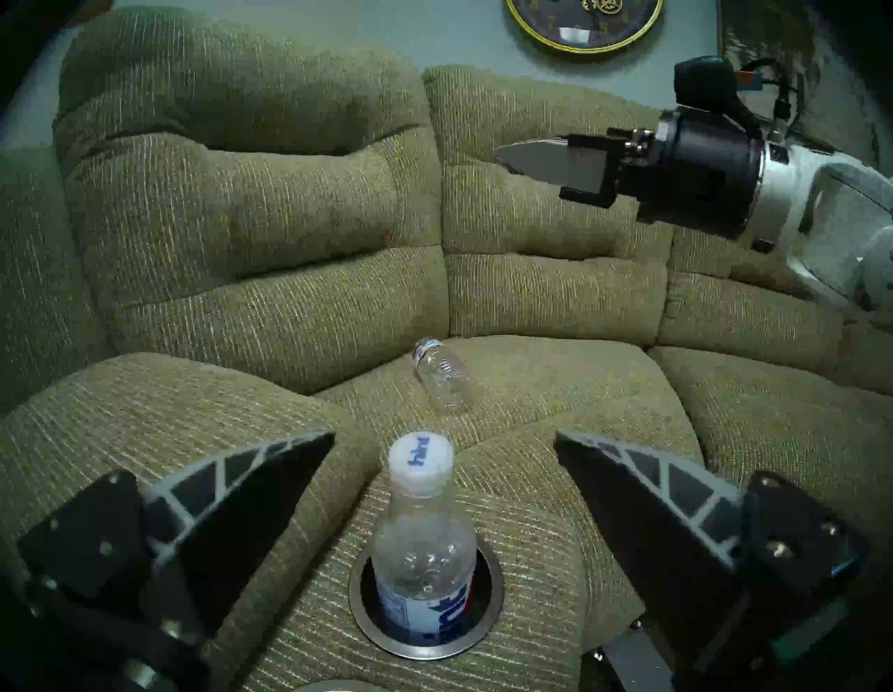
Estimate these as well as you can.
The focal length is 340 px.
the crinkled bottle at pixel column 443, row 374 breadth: 7.7 cm
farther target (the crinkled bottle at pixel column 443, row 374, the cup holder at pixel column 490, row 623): The crinkled bottle
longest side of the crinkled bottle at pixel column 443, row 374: 13.7 cm
